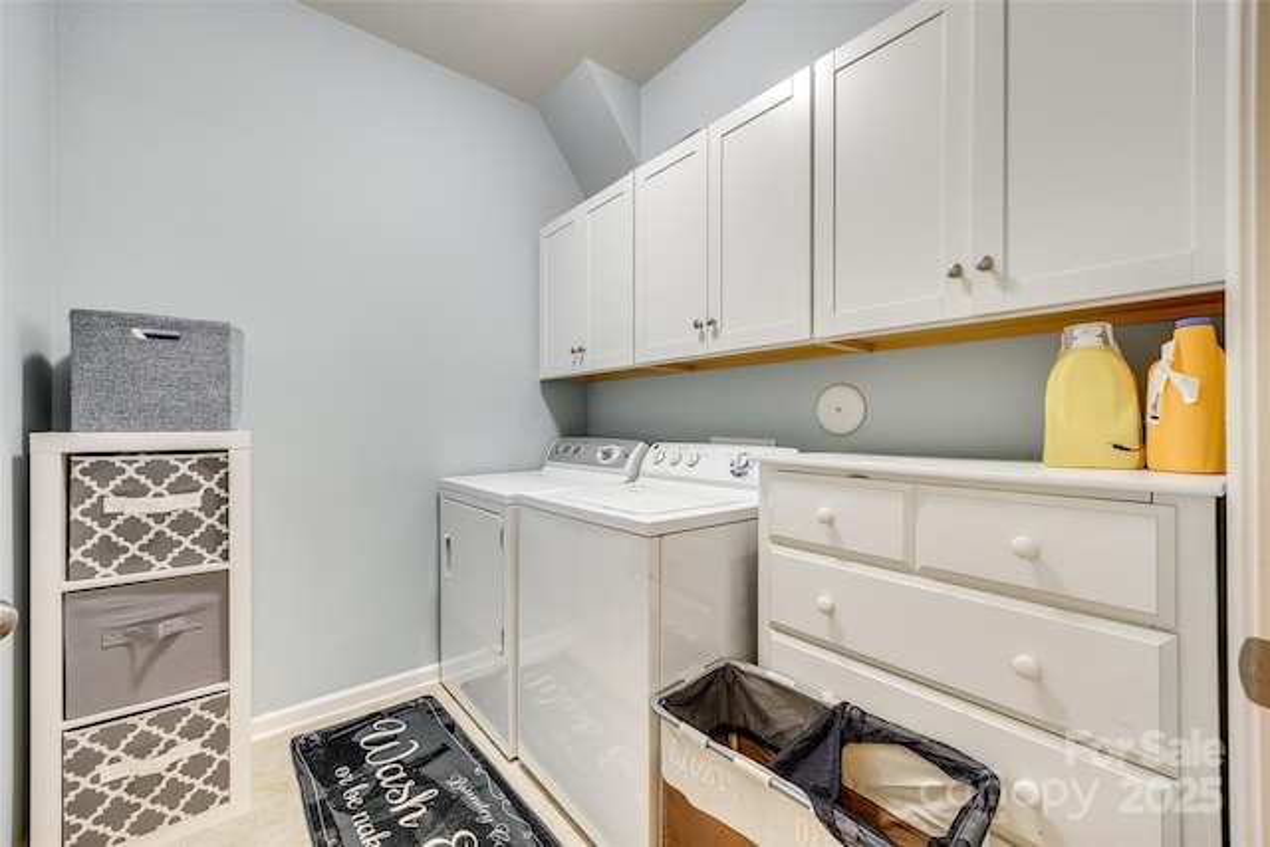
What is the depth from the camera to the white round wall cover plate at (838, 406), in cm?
174.4
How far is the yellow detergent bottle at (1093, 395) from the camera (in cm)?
106.7
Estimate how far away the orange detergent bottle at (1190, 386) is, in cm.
93.6
